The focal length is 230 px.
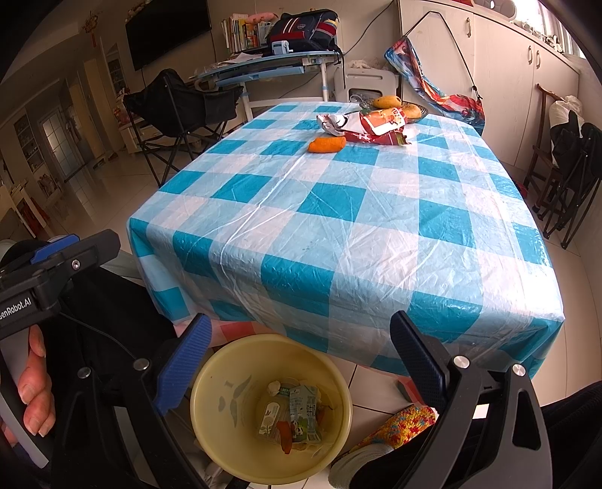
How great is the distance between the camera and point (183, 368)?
0.240ft

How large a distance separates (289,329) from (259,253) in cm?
11.7

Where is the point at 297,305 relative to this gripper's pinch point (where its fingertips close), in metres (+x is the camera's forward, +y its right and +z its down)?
(0.060, -0.004, 0.007)

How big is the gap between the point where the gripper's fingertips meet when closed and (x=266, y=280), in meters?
0.06

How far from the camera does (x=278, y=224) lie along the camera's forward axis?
198 mm

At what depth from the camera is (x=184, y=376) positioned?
0.07 m

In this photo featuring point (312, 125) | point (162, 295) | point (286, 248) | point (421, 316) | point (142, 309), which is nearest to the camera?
point (421, 316)

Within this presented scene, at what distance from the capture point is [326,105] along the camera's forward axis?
0.46 metres

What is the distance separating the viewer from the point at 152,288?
28.2 centimetres

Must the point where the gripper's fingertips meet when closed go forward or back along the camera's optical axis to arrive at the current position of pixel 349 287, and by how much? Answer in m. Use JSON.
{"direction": "forward", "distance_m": 0.022}

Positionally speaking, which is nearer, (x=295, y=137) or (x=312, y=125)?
(x=295, y=137)

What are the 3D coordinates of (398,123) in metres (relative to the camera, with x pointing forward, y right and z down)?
(0.285, 0.146, -0.194)

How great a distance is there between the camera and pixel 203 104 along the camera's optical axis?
86.3 centimetres

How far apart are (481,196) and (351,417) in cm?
29.6

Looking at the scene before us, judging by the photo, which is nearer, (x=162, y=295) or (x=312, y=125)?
(x=162, y=295)

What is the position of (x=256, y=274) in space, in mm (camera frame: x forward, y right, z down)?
(178, -35, 17)

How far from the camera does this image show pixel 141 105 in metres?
0.76

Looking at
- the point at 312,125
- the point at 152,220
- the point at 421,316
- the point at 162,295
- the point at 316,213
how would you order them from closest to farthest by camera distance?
the point at 421,316, the point at 316,213, the point at 152,220, the point at 162,295, the point at 312,125

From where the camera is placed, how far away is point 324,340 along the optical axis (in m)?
0.23

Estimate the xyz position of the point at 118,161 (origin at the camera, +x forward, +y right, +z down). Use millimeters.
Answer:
(2169, -2401, -1203)

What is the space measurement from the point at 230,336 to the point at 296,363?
0.408 feet

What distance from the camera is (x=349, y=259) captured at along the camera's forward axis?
0.16 metres

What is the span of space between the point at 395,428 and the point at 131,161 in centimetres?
296.3

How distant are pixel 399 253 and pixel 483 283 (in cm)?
7.2

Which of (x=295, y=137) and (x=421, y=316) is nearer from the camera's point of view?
(x=421, y=316)

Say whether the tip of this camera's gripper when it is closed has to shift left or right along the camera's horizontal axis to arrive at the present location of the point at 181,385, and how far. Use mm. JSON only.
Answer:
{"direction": "left", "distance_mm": 46}

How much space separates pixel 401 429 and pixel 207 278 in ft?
1.42
